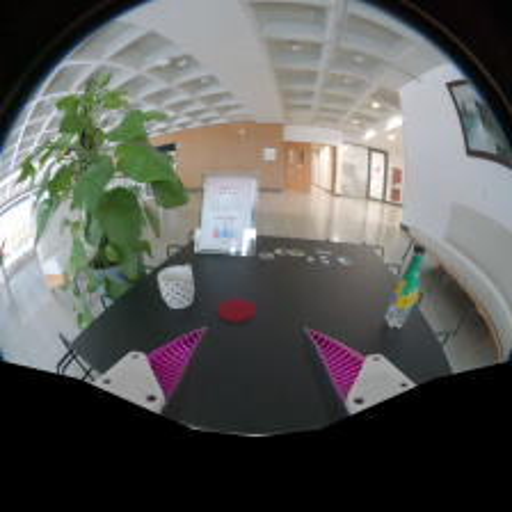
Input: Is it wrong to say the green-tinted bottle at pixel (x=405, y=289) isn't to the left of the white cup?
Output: no
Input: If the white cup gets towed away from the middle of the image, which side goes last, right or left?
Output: right
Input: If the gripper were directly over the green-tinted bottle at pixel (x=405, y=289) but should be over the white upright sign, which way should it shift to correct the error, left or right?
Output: left
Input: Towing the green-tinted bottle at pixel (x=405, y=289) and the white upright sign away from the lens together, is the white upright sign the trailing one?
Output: no
